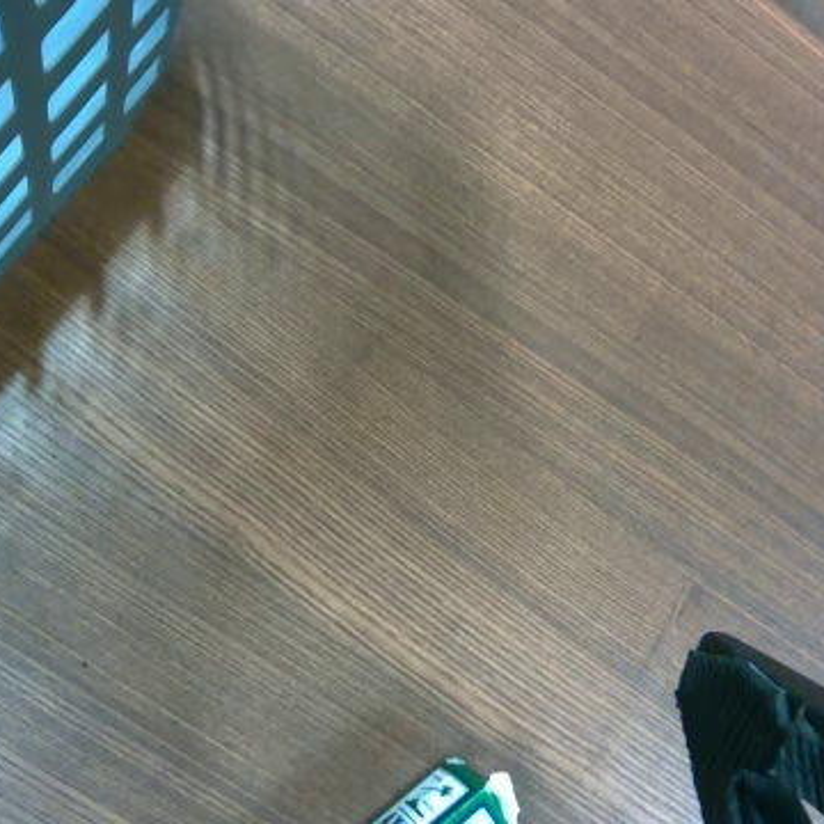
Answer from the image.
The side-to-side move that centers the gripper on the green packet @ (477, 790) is 5.3 centimetres right.
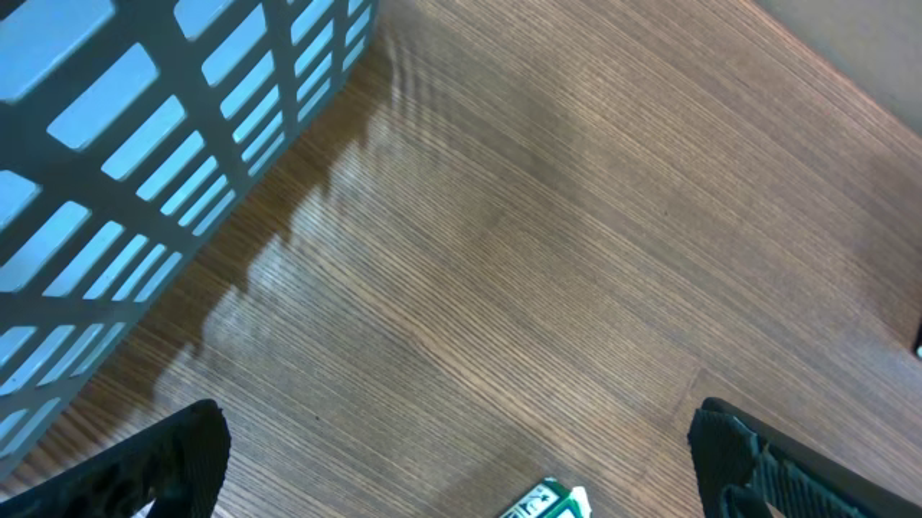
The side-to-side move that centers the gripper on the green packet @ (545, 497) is 4.5 centimetres right.
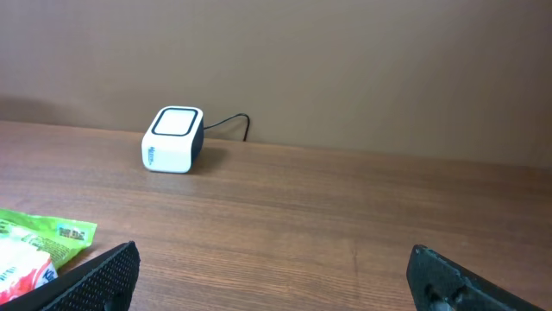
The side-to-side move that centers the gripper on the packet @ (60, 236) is 24.9 centimetres left.
